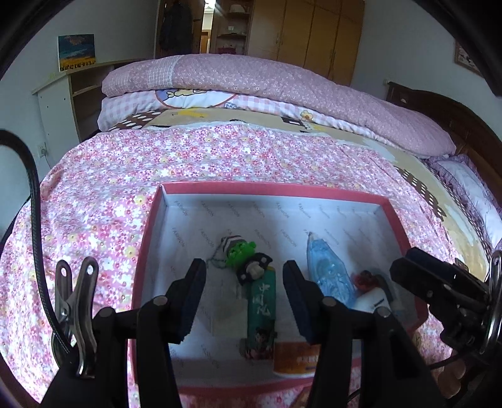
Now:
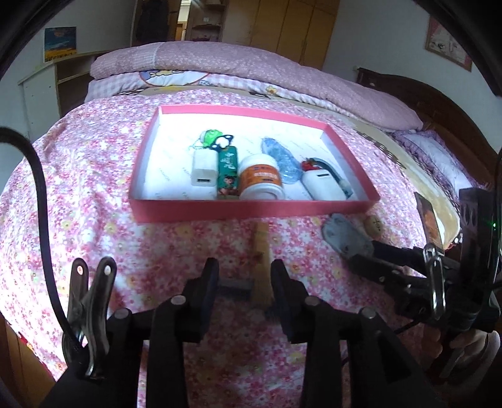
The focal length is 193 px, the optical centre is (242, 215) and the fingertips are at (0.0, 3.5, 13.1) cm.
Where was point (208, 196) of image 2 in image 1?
[234, 353]
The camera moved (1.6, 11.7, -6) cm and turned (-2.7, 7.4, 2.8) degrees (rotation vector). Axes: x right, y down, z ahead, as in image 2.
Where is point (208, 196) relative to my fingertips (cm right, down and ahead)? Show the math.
Same point in image 1: (234, 353)
Lens distortion: too large to triangulate
Estimated depth ≈ 18.3 cm
Right of the camera = (x - centre x) · depth / focal length = (208 - 242) · 18.3 / 193 = -3.2 cm
Down from the camera = (y - centre y) · depth / focal length = (196 - 215) · 18.3 / 193 = -1.8 cm
From the fingertips = (right, down, depth) - fingertips = (-3.2, -1.8, 18.3) - (0.0, 3.5, 13.1) = (-3.2, -5.3, 5.2) cm
Is that point where the fingertips would close? no
